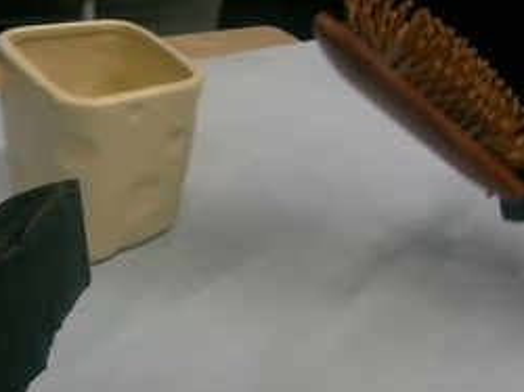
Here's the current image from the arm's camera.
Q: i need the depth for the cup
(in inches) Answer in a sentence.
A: The camera sees the cup at a depth of 8.0 in.
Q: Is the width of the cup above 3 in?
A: Yes.
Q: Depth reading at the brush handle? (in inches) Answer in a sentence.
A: In camera coordinates, the brush handle has a depth of 8.6 in.
